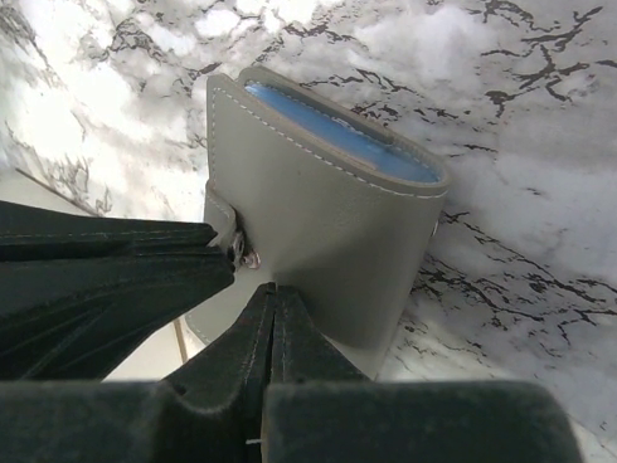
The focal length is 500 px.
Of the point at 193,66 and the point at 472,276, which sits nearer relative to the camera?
the point at 472,276

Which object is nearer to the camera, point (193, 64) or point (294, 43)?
point (294, 43)

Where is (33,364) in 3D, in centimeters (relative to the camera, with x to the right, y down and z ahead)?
(-6.6, 3.2, 11.6)

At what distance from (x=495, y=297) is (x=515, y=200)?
27mm

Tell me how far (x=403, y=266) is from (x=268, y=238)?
0.131ft

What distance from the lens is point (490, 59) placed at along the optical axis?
0.344 feet

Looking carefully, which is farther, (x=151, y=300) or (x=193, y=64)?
(x=193, y=64)

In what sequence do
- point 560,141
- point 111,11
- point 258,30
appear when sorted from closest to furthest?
point 560,141
point 258,30
point 111,11

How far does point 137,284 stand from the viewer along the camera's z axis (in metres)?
0.122

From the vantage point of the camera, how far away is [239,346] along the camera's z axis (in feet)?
0.312

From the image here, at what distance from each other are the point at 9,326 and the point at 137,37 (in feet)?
0.448

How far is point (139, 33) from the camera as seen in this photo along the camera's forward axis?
19.8 cm

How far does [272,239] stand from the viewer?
5.56 inches

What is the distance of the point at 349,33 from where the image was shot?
0.418ft

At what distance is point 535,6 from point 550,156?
0.098ft

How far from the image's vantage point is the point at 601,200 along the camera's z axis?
0.100 m

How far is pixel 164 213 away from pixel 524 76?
0.183 m

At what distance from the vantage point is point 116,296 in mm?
121

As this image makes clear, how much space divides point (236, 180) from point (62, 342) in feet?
0.204

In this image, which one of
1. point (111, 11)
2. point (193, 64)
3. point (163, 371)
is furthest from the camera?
point (163, 371)

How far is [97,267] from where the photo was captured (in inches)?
4.54

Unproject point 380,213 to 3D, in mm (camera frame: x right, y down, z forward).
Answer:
(17, -4, 113)

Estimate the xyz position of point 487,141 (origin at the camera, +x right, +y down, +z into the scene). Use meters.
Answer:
(0.040, -0.020, 0.112)
